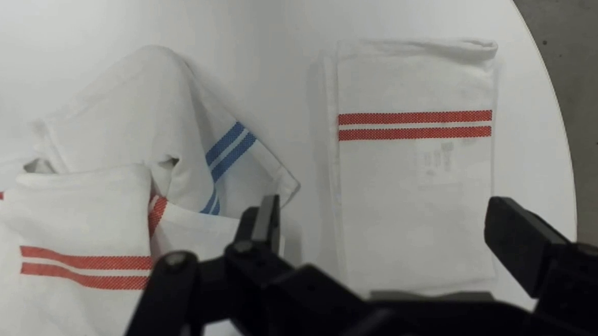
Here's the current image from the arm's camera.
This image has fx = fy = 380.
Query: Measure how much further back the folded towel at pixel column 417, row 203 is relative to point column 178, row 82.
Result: approx. 53 millimeters
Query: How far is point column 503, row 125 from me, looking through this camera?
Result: approx. 360 millimeters
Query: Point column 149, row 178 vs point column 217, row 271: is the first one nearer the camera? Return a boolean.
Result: false
